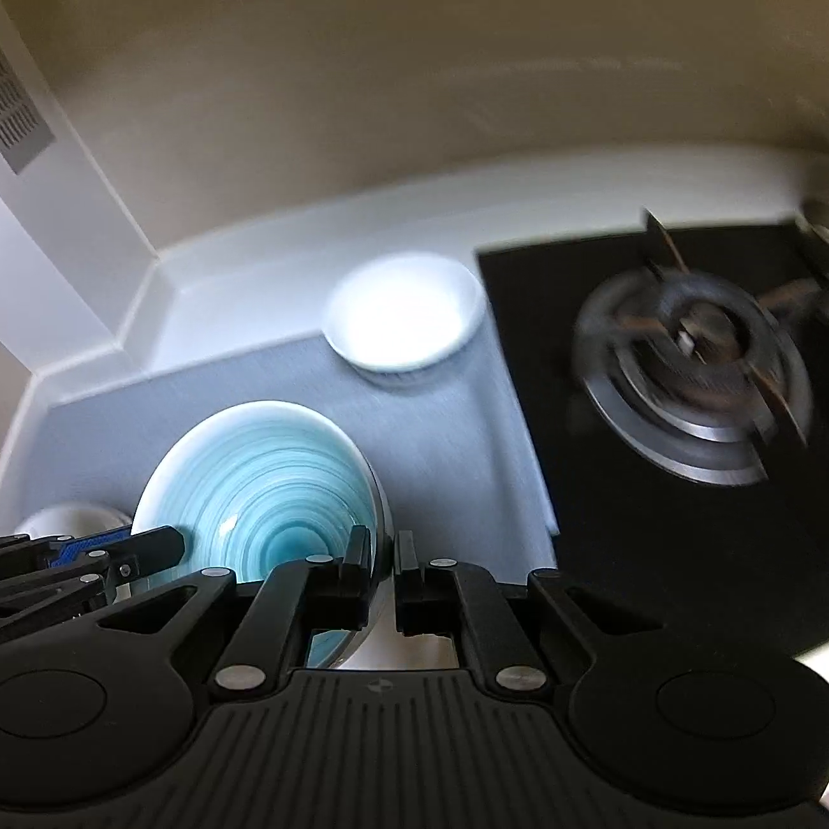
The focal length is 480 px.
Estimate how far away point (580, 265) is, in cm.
39.4
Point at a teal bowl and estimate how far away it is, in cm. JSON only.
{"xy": [264, 484], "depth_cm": 18.8}
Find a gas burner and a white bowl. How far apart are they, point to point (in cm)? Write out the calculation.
Gas burner: pixel (675, 352), depth ≈ 27.7 cm
White bowl: pixel (403, 312), depth ≈ 37.2 cm
Offset in the image plane ≈ 18.7 cm
Depth offset = 37.2 - 27.7 = 9.5 cm
Straight-line distance = √(offset in the image plane² + depth offset²) = √(18.7² + 9.5²) = 21.0 cm
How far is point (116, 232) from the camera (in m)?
0.44
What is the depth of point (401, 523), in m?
0.31
